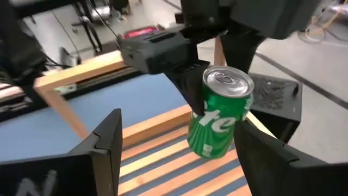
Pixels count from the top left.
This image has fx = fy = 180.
- Depth to the green can at (217, 111), please.
- 18.5 cm
- Depth to the surface at (308, 31), please.
- 222.8 cm
- Depth to the surface at (208, 112), please.
- 19.1 cm
- Depth to the surface at (331, 85), please.
- 151.0 cm
- Depth to the surface at (160, 59), please.
- 12.1 cm
- Depth to the surface at (217, 139), please.
- 20.8 cm
